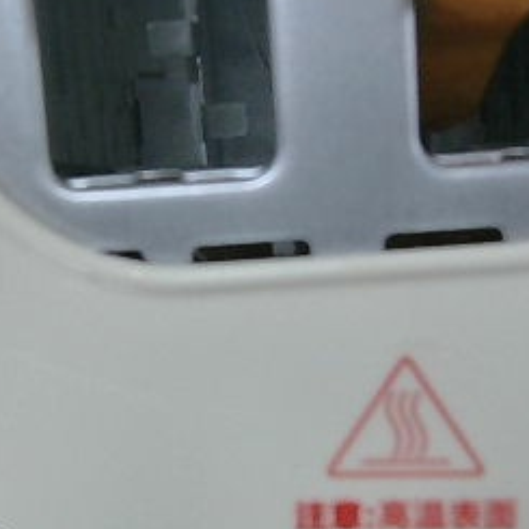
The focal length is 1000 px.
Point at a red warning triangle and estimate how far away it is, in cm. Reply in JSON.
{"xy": [402, 437], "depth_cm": 11.2}
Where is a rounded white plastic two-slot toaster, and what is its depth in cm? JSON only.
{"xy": [236, 348], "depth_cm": 11.1}
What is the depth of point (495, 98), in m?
0.138
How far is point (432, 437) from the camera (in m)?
0.112
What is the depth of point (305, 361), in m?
0.111
